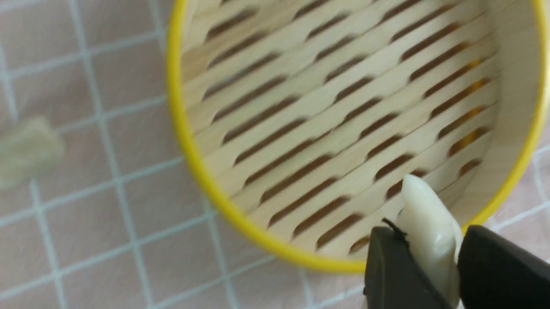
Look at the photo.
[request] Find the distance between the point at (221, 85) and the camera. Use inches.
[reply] 9.3 in, roughly.
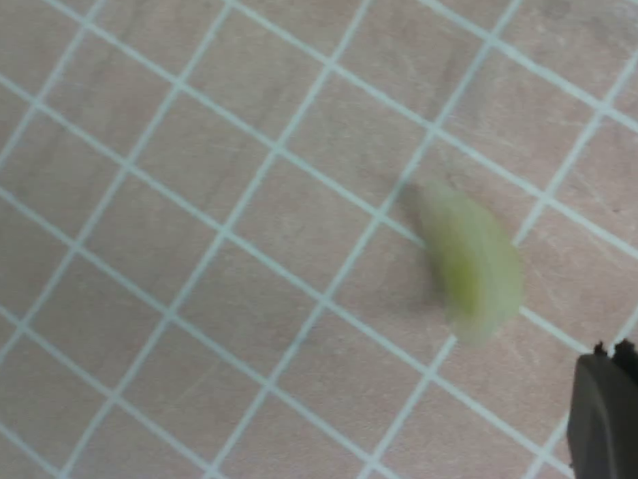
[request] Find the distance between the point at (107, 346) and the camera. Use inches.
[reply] 10.3 in, roughly.
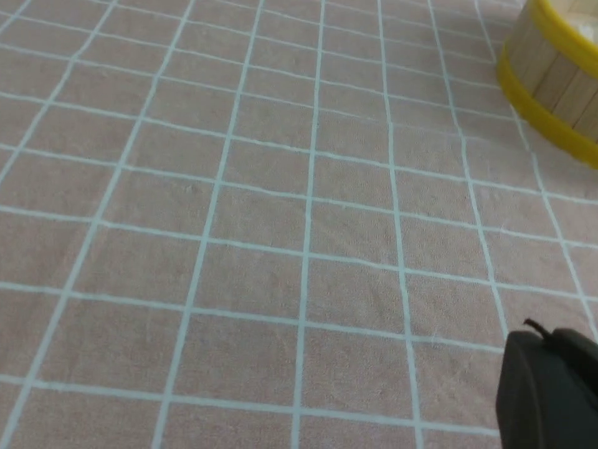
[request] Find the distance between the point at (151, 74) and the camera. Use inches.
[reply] 13.5 in, roughly.
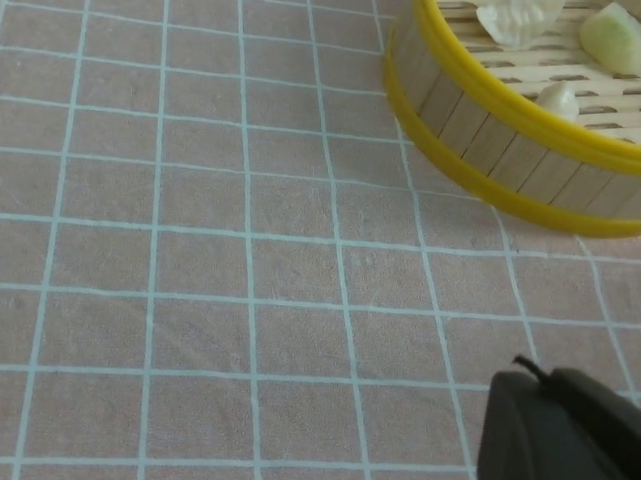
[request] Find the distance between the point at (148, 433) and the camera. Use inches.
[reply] 11.7 in, roughly.
